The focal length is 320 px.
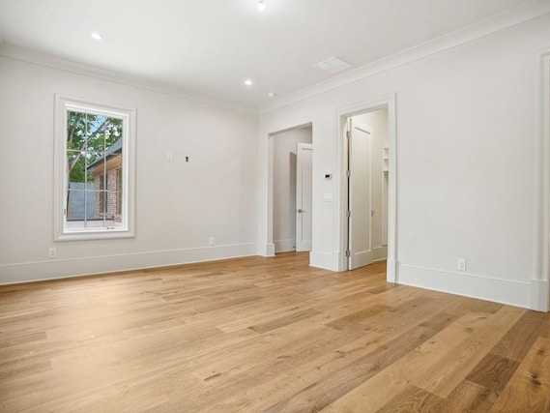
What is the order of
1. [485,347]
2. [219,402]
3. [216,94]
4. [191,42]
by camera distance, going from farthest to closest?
[216,94] > [191,42] > [485,347] > [219,402]

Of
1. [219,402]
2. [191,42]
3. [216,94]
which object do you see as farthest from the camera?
[216,94]

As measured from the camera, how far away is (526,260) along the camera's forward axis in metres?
2.98

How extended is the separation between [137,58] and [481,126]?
4.14 metres

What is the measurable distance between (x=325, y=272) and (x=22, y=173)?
13.6 ft

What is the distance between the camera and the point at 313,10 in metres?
3.04

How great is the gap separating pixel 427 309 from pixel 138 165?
169 inches

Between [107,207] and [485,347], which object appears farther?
[107,207]

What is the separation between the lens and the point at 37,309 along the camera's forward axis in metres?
2.94

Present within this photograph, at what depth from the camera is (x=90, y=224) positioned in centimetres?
452

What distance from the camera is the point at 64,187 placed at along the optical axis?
13.9 feet

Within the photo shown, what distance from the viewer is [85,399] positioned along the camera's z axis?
1566 millimetres

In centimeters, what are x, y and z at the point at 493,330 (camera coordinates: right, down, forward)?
(171, 97, 246)

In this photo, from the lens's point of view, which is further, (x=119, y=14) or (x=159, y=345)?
(x=119, y=14)

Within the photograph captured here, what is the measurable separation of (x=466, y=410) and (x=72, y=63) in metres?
5.30

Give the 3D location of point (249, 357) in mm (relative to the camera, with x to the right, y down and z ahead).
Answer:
(-161, 965, 2022)

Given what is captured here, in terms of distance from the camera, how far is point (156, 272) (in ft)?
15.1

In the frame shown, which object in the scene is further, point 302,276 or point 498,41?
point 302,276

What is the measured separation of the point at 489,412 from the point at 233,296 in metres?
2.41

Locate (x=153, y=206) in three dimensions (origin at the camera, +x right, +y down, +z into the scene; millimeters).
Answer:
(-1907, 2, 4964)

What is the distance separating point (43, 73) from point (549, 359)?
5.78 metres

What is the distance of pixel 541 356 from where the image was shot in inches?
80.2

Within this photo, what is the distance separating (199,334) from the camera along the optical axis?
2391 mm
